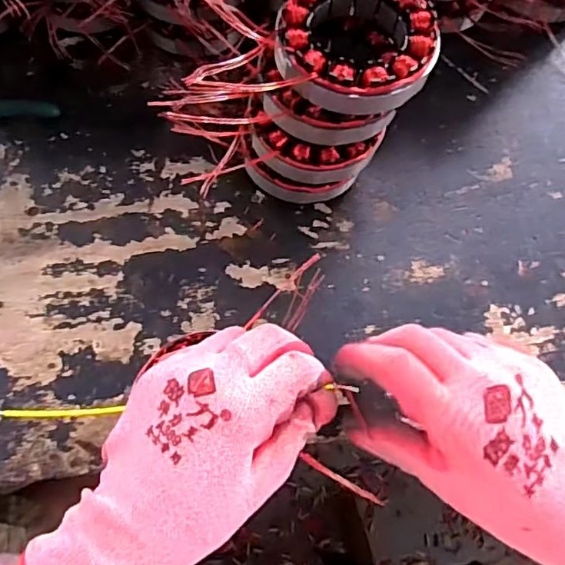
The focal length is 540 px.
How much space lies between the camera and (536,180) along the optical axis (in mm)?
397

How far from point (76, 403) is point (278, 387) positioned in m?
0.139

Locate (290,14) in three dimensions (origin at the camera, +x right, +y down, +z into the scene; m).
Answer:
(0.004, -0.148, 0.274)

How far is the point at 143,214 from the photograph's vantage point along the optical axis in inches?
14.41

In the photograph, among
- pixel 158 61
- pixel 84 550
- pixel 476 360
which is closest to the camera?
pixel 84 550

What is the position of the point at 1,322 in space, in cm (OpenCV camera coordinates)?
(-18.0, 2.4, 34.0)

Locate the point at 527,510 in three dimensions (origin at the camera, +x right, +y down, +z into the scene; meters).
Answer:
(0.103, 0.093, 0.253)

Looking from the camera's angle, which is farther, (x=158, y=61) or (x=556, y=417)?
(x=158, y=61)

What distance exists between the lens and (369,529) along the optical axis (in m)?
0.846

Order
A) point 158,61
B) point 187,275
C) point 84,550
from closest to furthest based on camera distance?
point 84,550, point 187,275, point 158,61

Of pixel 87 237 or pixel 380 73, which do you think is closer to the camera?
pixel 380 73

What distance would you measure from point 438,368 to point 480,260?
0.137 metres

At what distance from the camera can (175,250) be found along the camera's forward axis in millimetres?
362

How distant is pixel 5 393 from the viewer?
32.7 centimetres

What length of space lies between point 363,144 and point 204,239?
0.409ft

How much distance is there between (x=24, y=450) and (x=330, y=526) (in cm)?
63.1

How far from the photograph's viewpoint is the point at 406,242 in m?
0.377

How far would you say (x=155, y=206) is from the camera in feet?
1.208

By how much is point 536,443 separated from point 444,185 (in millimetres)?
197

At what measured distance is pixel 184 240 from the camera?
36.4cm

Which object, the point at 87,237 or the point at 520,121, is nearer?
the point at 87,237

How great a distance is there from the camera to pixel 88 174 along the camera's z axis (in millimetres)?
371

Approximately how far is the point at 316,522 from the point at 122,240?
0.639 meters
